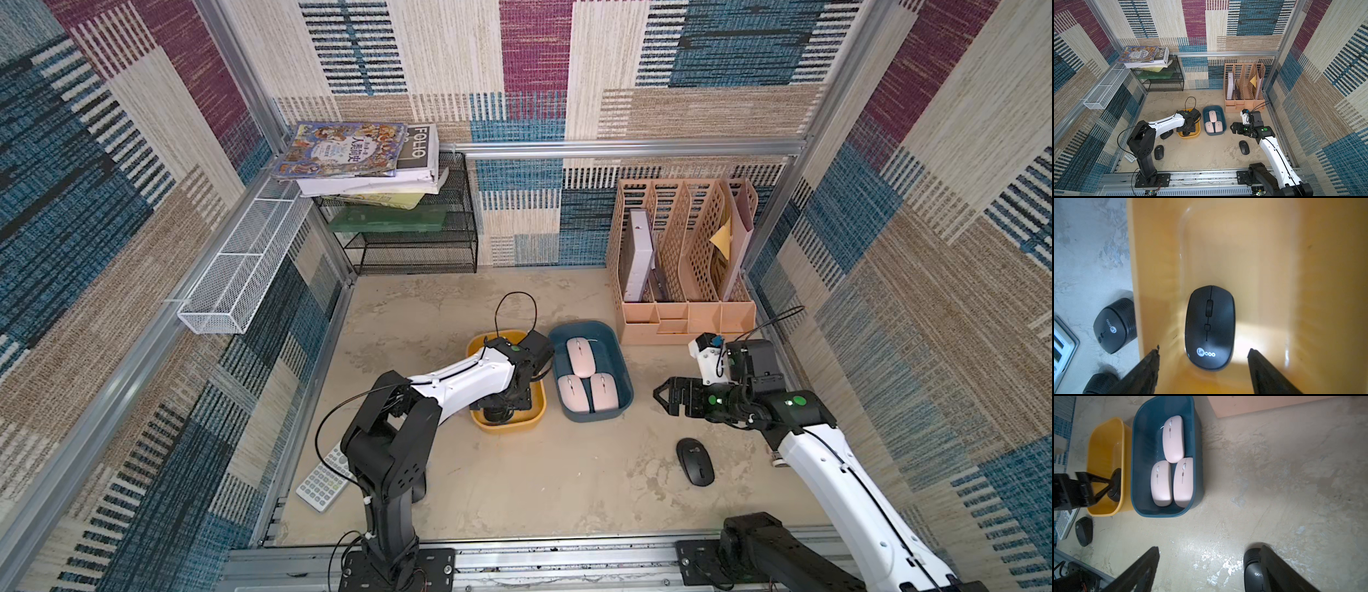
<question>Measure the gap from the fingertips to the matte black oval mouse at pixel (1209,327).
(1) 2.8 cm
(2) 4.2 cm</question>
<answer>1</answer>
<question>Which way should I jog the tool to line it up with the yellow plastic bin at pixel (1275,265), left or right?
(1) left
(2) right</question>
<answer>2</answer>
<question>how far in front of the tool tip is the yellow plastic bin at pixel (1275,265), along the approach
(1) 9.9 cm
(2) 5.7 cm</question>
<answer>2</answer>
